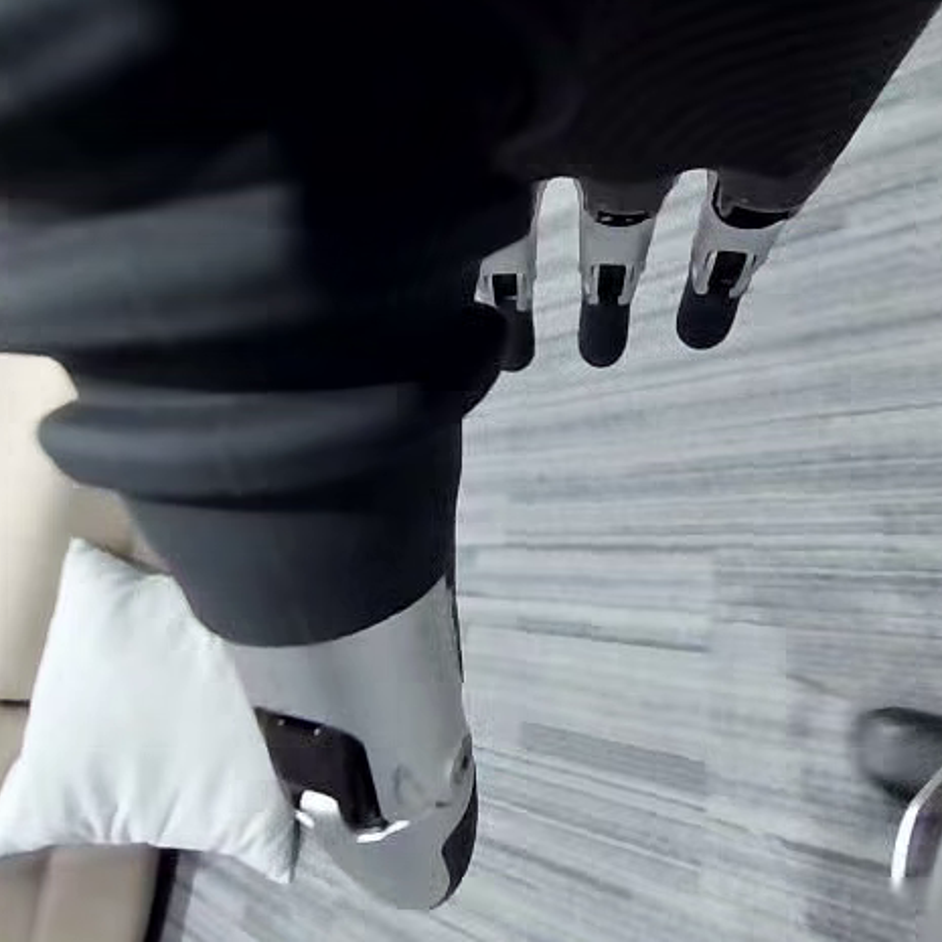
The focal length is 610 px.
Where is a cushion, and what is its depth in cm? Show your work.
Pixel: (142, 748)
Edges: (137, 841), (156, 576)
Size in the image = √((156 - 137)² + (841 - 576)²) = 266 px
Actual size ≈ 35.3 cm
Distance = focal length · actual size / size in the image = 610 · 35.3 / 266 = 81.0 cm
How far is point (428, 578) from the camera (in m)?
0.079
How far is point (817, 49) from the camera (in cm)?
7.1
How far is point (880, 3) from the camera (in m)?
0.072
